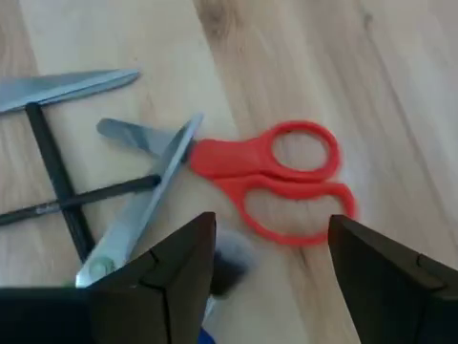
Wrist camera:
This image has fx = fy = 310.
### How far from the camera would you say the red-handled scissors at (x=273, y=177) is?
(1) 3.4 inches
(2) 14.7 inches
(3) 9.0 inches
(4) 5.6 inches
4

